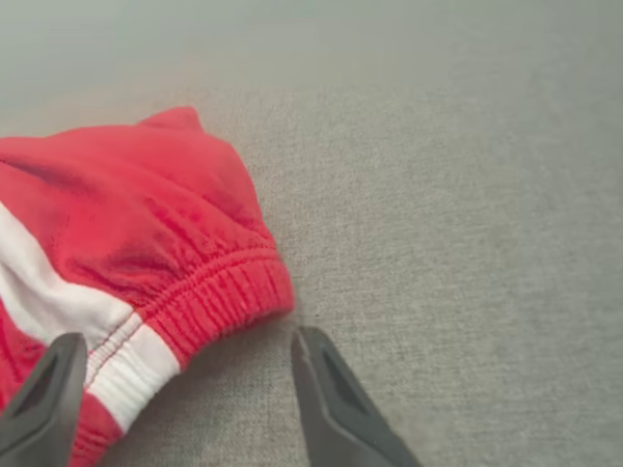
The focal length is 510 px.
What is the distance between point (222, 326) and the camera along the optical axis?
12.4 centimetres

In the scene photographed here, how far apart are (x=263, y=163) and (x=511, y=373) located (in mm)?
125

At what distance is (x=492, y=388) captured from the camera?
0.127 m

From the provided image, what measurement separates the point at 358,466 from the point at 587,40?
0.707ft

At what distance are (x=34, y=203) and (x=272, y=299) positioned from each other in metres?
0.065

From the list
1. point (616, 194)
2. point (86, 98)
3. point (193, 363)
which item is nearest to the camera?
point (193, 363)

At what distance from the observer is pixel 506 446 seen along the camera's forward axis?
117 millimetres

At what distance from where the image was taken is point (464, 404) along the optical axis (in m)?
0.125

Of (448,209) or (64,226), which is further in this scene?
(448,209)

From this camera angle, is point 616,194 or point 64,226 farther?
point 616,194

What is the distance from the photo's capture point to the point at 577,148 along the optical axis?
0.185 metres

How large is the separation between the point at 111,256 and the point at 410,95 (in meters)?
0.156

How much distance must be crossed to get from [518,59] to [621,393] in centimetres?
15.3

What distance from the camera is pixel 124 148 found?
14.3cm

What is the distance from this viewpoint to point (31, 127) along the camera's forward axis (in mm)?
339

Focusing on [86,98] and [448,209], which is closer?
[448,209]

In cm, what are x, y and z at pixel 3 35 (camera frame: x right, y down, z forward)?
(-40.8, -27.1, 64.6)

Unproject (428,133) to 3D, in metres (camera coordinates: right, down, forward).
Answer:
(0.040, -0.035, 0.207)

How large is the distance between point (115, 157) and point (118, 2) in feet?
1.963

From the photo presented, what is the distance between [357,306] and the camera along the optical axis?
150 mm

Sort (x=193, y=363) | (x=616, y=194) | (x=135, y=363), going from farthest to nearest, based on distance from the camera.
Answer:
(x=616, y=194) > (x=193, y=363) > (x=135, y=363)

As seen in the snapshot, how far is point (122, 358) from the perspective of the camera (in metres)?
0.109

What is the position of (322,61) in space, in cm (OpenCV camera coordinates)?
(0.3, -8.8, 28.5)
